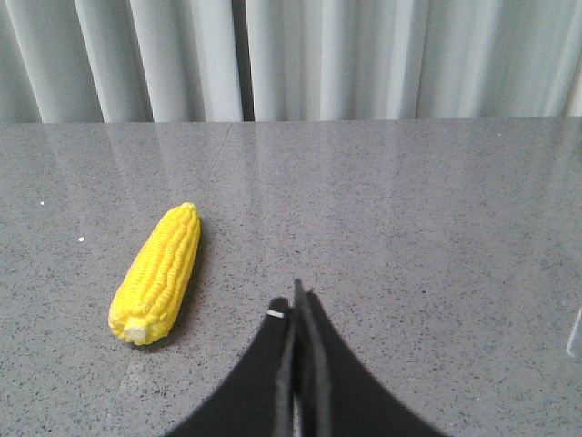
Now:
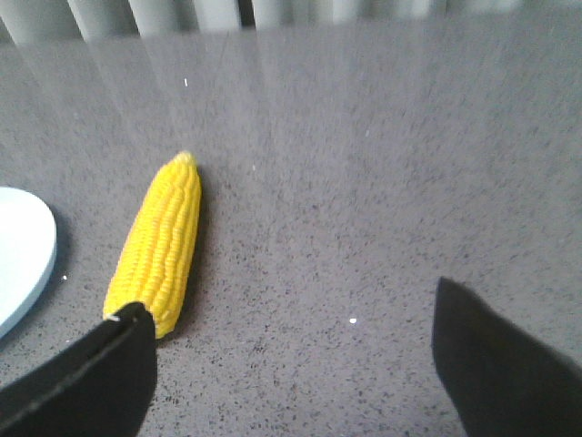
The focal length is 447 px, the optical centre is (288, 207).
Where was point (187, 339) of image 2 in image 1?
[178, 346]
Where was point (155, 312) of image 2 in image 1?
[155, 310]
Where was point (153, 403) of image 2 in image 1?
[143, 395]
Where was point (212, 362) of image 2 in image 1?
[198, 365]
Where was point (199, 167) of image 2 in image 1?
[199, 217]
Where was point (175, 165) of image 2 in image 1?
[180, 209]
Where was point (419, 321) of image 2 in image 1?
[382, 338]
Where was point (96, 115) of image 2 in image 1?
[112, 177]
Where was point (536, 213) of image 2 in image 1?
[483, 262]
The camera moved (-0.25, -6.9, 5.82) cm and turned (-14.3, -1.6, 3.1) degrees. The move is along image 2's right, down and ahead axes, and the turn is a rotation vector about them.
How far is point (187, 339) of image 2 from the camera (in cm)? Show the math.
Same point in image 1: (178, 346)
Lens distortion: small
With the camera's turn undone = (178, 346) rotated by (14.3, 1.6, -3.1) degrees = (200, 235)
Shift in y = 235 - 339 = -104 px
Pixels from centre = 235 - 207 = 28 px
Depth = (focal length × move down - pixels from centre × move ahead) / shift = (447 × (-6.9) - 28 × 5.82) / (-104) = (-3084.3 - 162.96) / (-104) = -3247.26 / (-104) = 31.2 cm
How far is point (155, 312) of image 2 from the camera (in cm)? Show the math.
Same point in image 1: (155, 310)
Lens distortion: small
With the camera's turn undone = (155, 310) rotated by (14.3, 1.6, -3.1) degrees = (174, 203)
Shift in y = 203 - 312 = -109 px
Pixels from centre = 203 - 207 = -4 px
Depth = (focal length × move down - pixels from centre × move ahead) / shift = (447 × (-6.9) - (-4) × 5.82) / (-109) = (-3084.3 - (-23.28)) / (-109) = -3061.02 / (-109) = 28.1 cm
